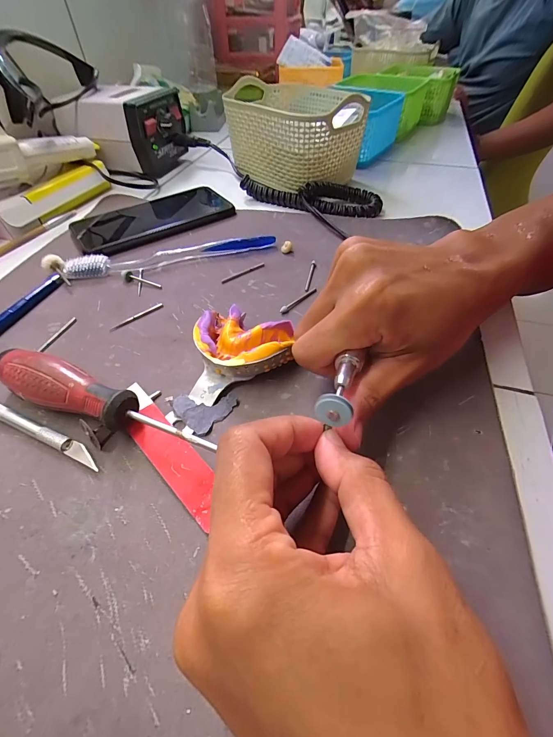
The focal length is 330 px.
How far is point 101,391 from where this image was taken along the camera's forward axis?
177mm

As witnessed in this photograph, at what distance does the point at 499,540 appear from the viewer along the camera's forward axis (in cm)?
14.8

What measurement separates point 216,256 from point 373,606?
29.2cm

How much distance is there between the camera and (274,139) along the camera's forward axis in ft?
1.171

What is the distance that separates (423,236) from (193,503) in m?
0.311

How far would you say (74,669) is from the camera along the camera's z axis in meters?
0.122

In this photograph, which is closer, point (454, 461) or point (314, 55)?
point (454, 461)

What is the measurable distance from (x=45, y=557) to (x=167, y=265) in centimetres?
23.5

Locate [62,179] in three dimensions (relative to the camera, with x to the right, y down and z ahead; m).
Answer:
(-0.243, -0.214, 0.370)

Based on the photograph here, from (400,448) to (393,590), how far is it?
0.329 feet

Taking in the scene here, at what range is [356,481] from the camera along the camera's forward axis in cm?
11.5

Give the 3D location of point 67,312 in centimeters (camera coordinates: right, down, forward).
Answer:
(-16.5, -4.4, 25.7)

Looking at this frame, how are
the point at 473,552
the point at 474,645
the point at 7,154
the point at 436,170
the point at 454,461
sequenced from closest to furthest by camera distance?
the point at 474,645
the point at 473,552
the point at 454,461
the point at 7,154
the point at 436,170

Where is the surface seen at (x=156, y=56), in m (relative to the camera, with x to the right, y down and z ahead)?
(-0.241, -0.626, 0.655)

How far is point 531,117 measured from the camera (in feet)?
2.419

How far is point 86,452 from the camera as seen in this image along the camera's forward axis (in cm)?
17.5

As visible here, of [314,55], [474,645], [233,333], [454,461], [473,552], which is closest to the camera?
[474,645]

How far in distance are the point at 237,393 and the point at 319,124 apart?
29.1 centimetres

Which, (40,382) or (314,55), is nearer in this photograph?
(40,382)

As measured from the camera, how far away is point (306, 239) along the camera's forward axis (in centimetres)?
33.0

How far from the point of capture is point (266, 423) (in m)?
0.119

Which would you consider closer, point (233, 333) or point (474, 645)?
point (474, 645)
